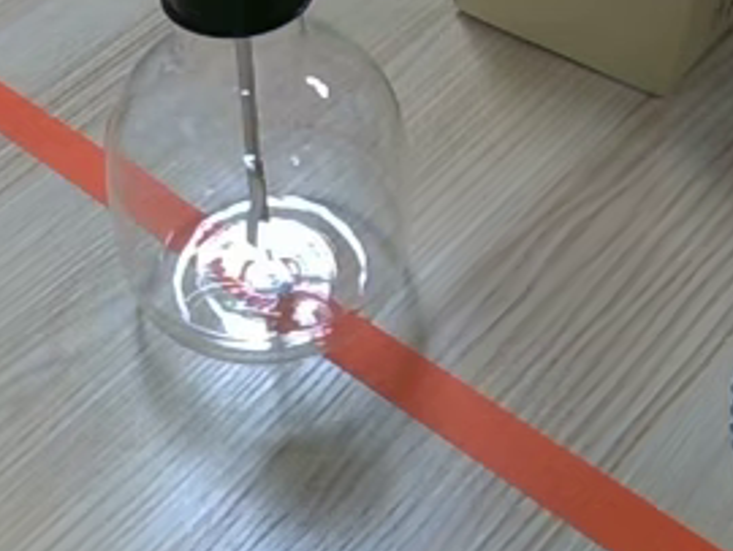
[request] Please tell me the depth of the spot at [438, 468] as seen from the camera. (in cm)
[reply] 31.6
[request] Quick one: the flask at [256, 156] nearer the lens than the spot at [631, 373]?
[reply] yes
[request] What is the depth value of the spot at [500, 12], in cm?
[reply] 44.2
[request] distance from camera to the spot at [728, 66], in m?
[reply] 0.431
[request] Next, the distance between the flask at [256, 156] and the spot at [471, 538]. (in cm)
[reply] 12.2
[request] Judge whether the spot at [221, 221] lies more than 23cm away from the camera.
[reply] yes
